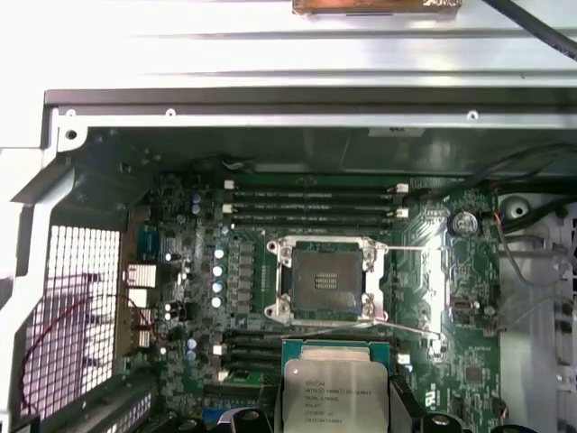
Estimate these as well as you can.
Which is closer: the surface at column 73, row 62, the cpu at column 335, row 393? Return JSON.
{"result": "cpu at column 335, row 393"}
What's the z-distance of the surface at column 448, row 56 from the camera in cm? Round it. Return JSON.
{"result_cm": 33}
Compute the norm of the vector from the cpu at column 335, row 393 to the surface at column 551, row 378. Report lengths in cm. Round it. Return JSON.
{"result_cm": 27}
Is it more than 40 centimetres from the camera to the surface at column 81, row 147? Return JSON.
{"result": false}
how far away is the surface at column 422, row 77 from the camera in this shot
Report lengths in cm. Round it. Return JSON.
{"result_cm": 33}
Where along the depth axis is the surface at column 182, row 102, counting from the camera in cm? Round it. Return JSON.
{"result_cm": 17}
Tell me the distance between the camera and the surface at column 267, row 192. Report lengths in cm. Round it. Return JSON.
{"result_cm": 31}
